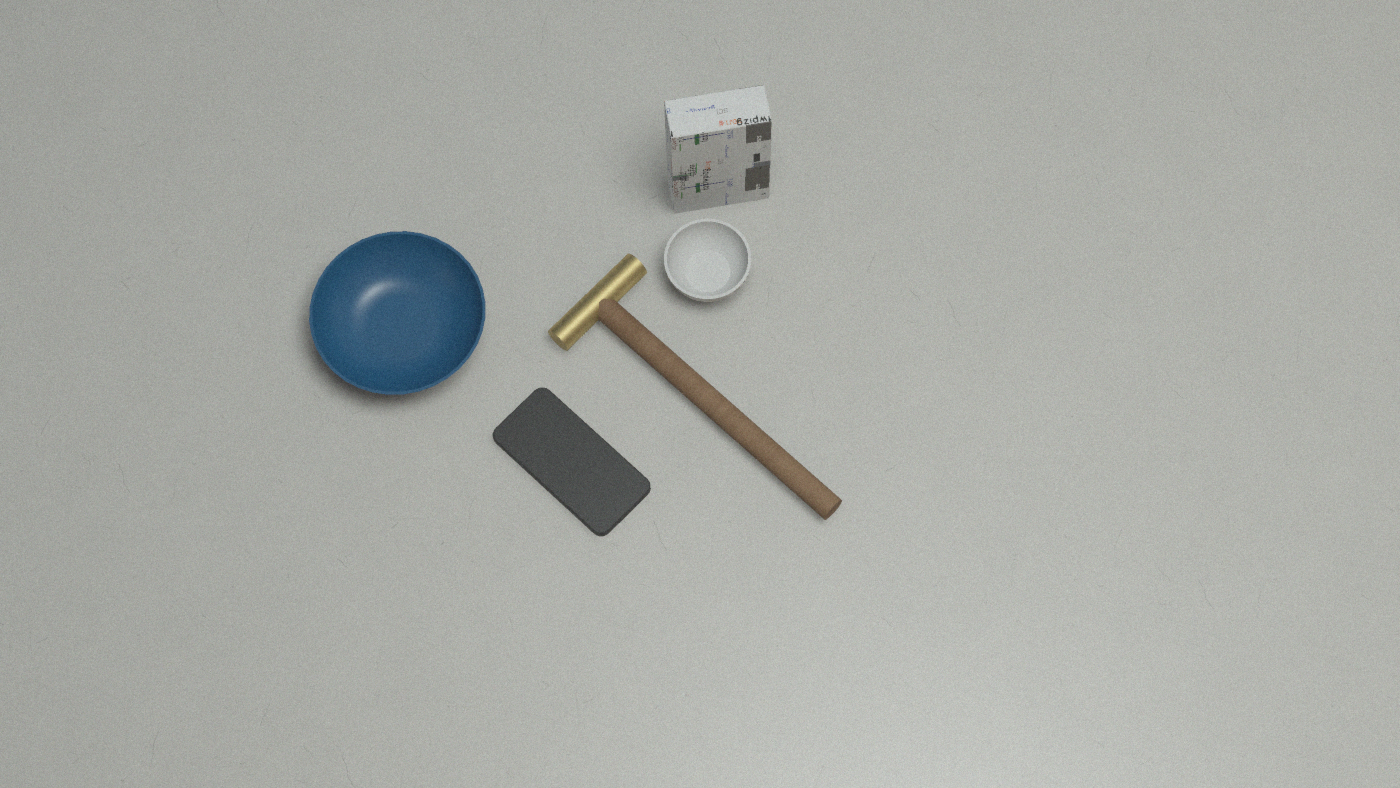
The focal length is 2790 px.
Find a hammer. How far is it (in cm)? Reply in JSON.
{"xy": [685, 379], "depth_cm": 264.7}
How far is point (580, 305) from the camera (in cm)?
267.5
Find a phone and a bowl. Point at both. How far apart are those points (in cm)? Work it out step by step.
Phone: at (571, 461), depth: about 263.7 cm
Bowl: at (397, 312), depth: about 269.6 cm
Offset across the image: about 22.2 cm
Depth offset = 269.6 - 263.7 = 5.9 cm
Total distance = sqrt(offset across the image^2 + depth offset^2) = sqrt(22.2^2 + 5.9^2) = 23.0 cm
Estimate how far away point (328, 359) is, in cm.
264.4
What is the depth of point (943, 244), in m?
2.721
